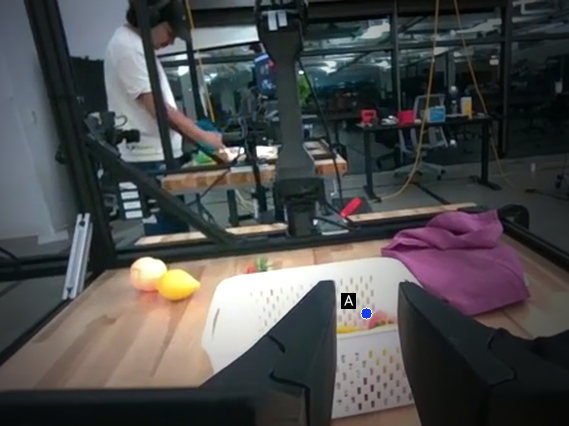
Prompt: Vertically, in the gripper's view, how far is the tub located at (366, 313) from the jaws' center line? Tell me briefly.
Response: Looks like 200 millimetres down.

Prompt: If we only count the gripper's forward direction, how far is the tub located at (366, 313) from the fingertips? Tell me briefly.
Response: The tub located at (366, 313): 313 millimetres.

